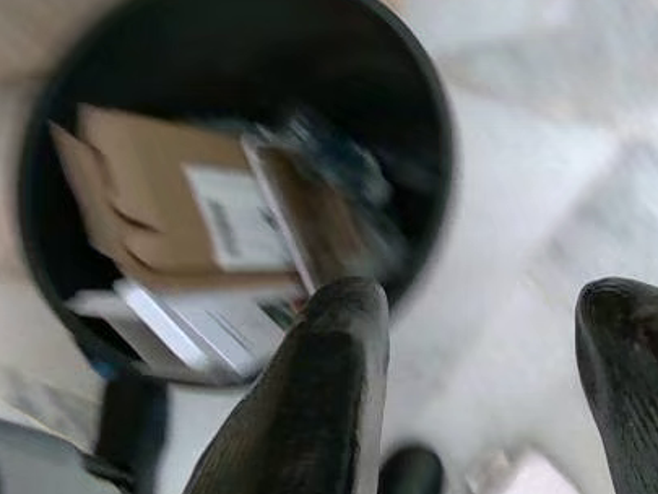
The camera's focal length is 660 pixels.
Assess if point (522, 21) is at a larger distance from the camera than point (226, 278). Yep.
Relative to the camera, is point (619, 161) nearer than point (101, 223)? Nope.
Please report the distance between the lens and point (528, 122). Round it. 65 cm, roughly.
Distance of point (491, 428) from the lens? Round it. Maybe 62 cm.
What's the camera depth reading for point (112, 182)? Round it. Estimated at 44 cm.
